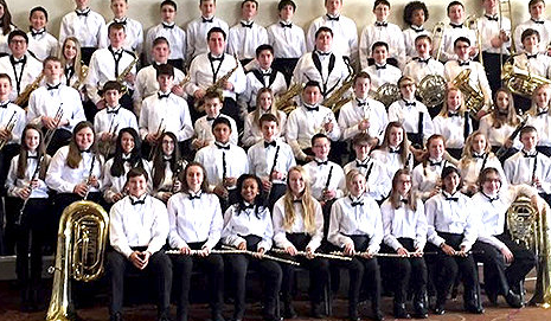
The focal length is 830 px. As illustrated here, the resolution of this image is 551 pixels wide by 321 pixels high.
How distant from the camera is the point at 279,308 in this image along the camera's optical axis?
5399 mm

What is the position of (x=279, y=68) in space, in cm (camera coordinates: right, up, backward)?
(3, 87, -781)

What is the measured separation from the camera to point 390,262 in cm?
566

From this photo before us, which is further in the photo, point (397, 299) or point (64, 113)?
point (64, 113)

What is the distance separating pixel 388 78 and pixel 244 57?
4.44 feet

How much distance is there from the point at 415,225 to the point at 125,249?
6.61 feet

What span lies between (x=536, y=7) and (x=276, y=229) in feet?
13.0

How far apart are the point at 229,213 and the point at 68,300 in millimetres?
1191

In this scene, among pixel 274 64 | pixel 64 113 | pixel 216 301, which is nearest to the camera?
pixel 216 301

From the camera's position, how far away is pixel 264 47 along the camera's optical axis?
7.23m

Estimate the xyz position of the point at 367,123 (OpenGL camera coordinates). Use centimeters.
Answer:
(75, 30, -681)

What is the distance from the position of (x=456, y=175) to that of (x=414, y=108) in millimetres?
1288

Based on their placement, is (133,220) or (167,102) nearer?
(133,220)

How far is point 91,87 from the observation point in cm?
703

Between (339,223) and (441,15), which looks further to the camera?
(441,15)

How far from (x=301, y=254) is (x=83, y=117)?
7.46 ft

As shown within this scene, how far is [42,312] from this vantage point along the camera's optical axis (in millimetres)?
5655

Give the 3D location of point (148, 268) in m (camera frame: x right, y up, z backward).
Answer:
(-0.81, -0.69, -5.31)

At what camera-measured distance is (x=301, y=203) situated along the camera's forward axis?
5.75 meters

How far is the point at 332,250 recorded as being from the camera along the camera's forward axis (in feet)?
18.8

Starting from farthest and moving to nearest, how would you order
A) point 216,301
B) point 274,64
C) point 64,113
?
point 274,64
point 64,113
point 216,301

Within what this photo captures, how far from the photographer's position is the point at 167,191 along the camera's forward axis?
6037 millimetres

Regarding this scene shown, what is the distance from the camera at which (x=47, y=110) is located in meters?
6.52
